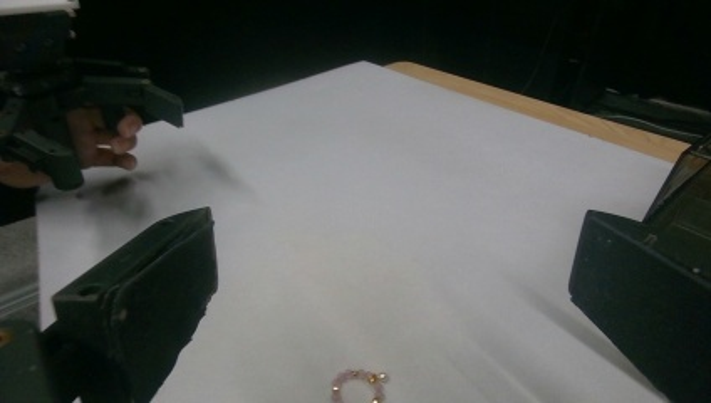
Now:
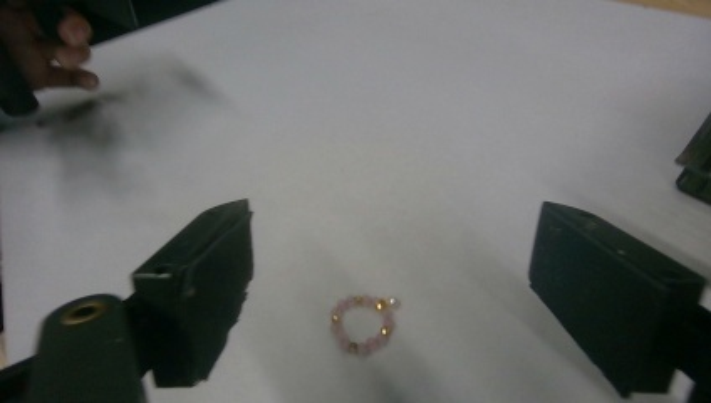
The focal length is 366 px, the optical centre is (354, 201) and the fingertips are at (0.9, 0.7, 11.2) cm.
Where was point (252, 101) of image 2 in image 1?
[266, 187]
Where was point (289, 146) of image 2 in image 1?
[295, 229]
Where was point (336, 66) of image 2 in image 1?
[338, 161]
